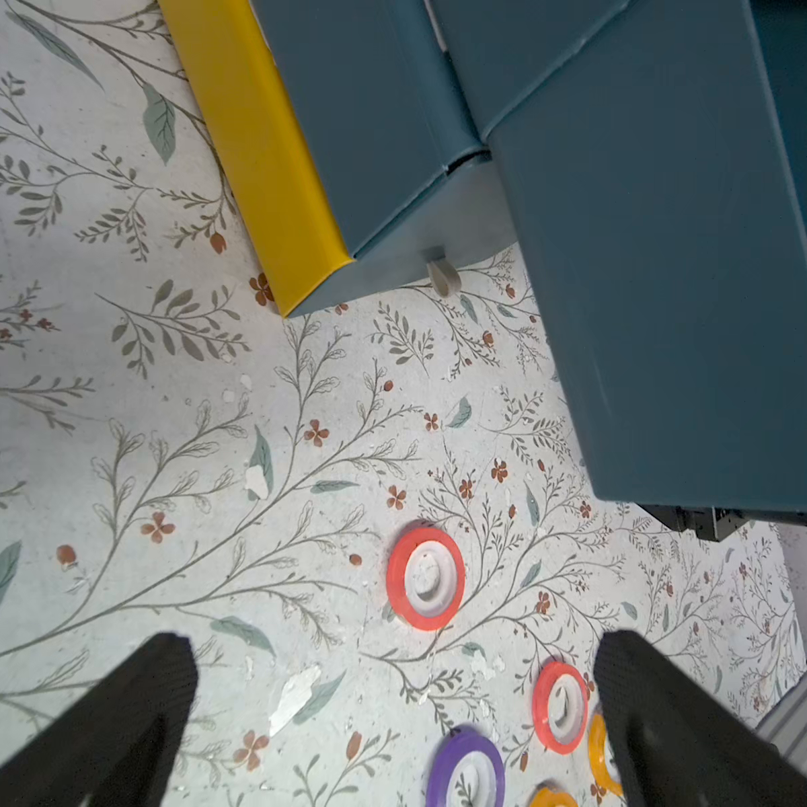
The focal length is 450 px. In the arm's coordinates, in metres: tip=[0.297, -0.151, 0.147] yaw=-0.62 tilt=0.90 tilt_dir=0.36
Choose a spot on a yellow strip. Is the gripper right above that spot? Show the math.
Yellow strip: pixel (239, 88)
Spot straight below the gripper: (227, 581)
Offset right in the image: about -0.026 m (measured parallel to the ground, though from here the point appears right of the landing spot)
Offset up in the image: about 0.199 m
Image right, in the arm's axes = (cos(yaw), sin(yaw)) = (cos(-0.62), sin(-0.62)) = (0.814, -0.581)
Image up, in the arm's axes = (-sin(yaw), cos(yaw)) = (0.581, 0.814)
Move = offset right * image right + offset up * image up = -0.026 * (0.814, -0.581) + 0.199 * (0.581, 0.814) = (0.094, 0.177) m
New position = tip + move = (0.297, -0.151) + (0.094, 0.177) = (0.391, 0.026) m
Distance to move = sqrt(0.094^2 + 0.177^2) = 0.200 m
Lined up (within 0.02 m)? 0.200 >= 0.02, so no
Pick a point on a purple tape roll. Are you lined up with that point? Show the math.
Purple tape roll: pixel (467, 744)
Spot straight below the gripper: (227, 581)
Offset right in the image: about 0.144 m
Offset up in the image: about -0.097 m
Image right, in the arm's axes = (cos(yaw), sin(yaw)) = (cos(-0.62), sin(-0.62)) = (0.814, -0.581)
Image up, in the arm's axes = (-sin(yaw), cos(yaw)) = (0.581, 0.814)
Move = offset right * image right + offset up * image up = 0.144 * (0.814, -0.581) + (-0.097) * (0.581, 0.814) = (0.061, -0.163) m
New position = tip + move = (0.297, -0.151) + (0.061, -0.163) = (0.358, -0.314) m
Distance to move = sqrt(0.061^2 + (-0.163)^2) = 0.174 m
Lined up (within 0.02 m)? 0.174 >= 0.02, so no
